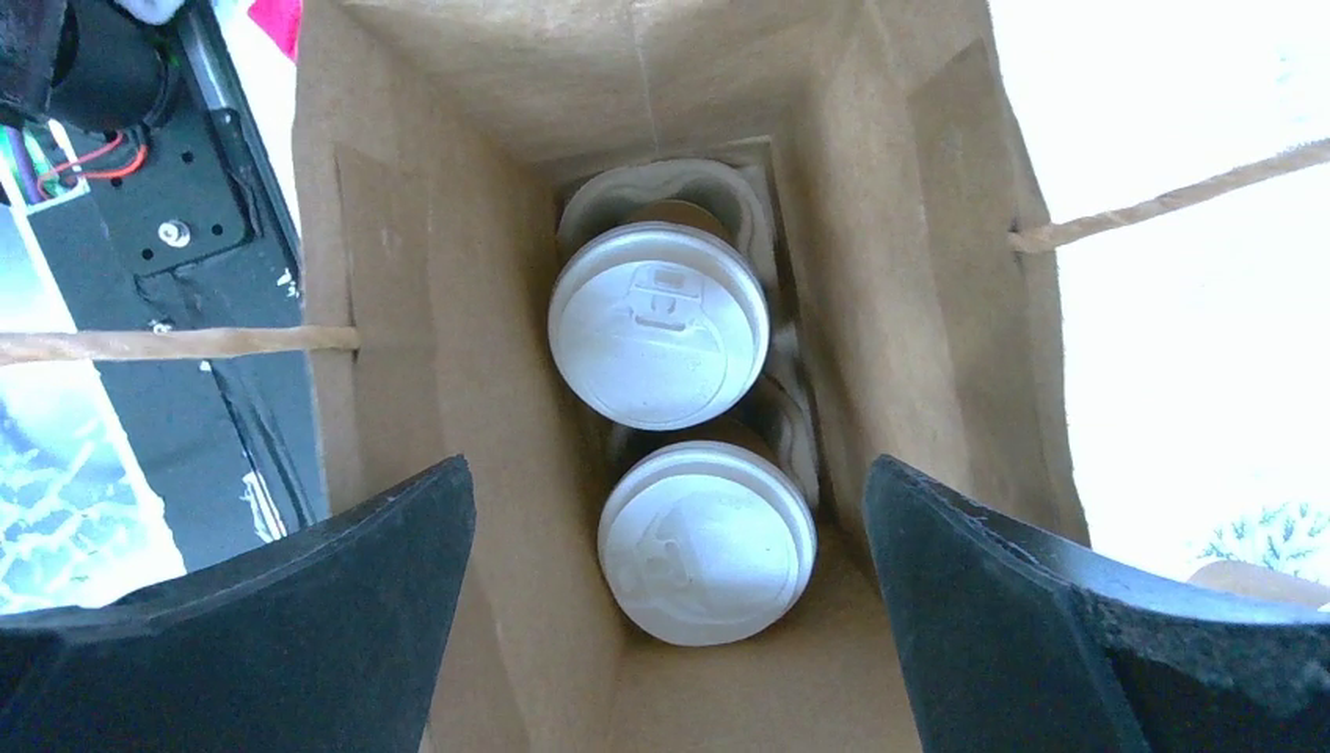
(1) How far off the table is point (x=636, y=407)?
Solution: roughly 11.5 centimeters
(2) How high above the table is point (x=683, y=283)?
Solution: roughly 13.1 centimeters
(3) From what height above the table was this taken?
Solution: roughly 38.5 centimeters
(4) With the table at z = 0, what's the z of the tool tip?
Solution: roughly 23.9 centimeters
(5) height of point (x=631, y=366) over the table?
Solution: roughly 11.9 centimeters
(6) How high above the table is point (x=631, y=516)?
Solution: roughly 12.8 centimeters
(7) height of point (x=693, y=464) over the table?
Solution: roughly 12.7 centimeters
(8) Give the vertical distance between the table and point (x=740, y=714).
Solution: roughly 16.8 centimeters
